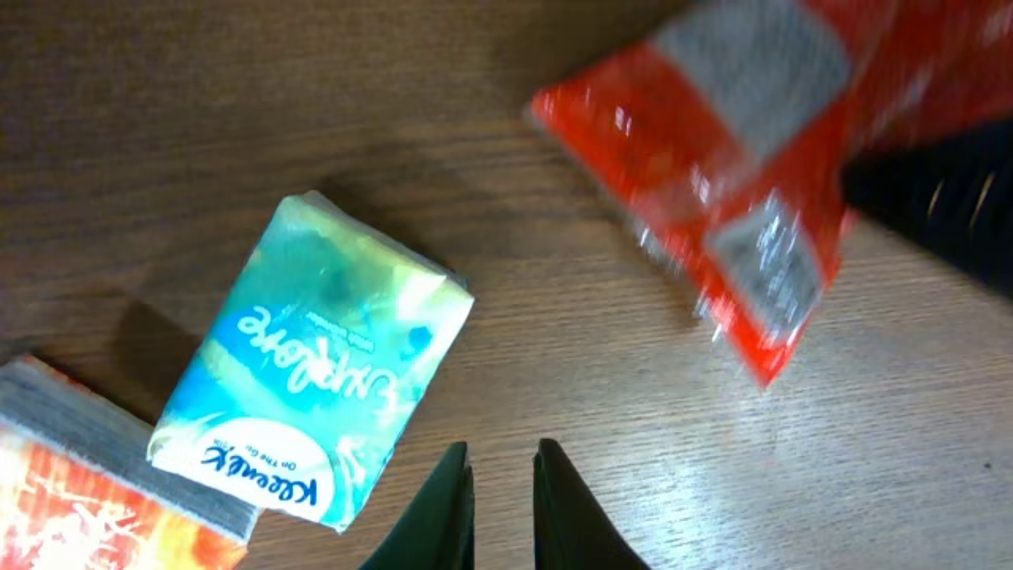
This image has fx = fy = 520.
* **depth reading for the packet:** 6.2 in.
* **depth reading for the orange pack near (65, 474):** 4.6 in.
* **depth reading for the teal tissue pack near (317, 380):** 4.9 in.
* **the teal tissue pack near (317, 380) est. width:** 2.1 in.
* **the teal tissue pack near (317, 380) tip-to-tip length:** 2.9 in.
